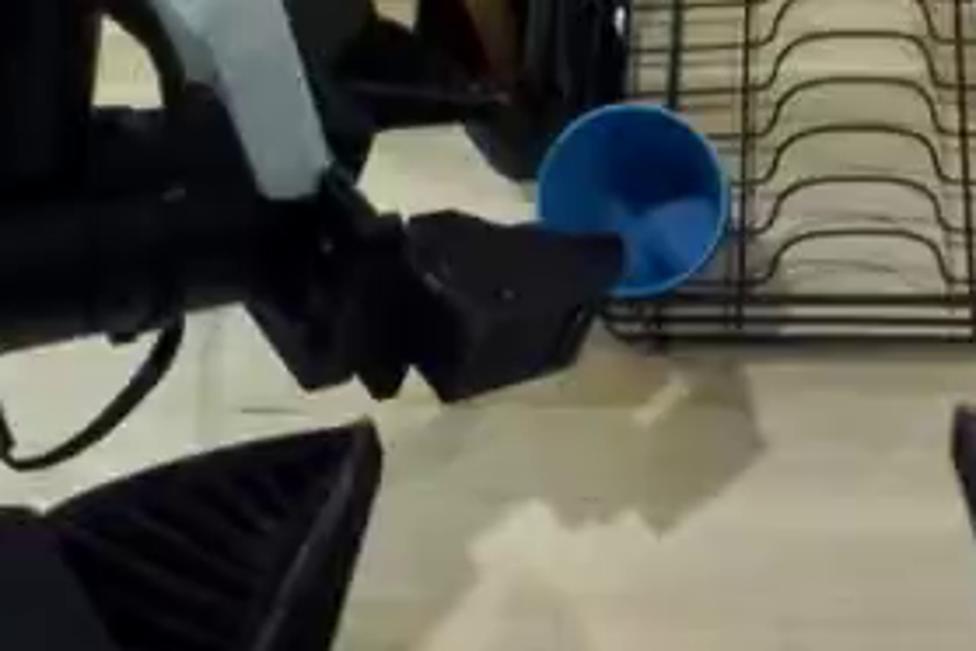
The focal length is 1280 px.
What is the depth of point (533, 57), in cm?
54.8
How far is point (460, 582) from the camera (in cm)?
58.7
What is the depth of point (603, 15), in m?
0.655
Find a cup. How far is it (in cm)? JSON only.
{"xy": [634, 194], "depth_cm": 56.9}
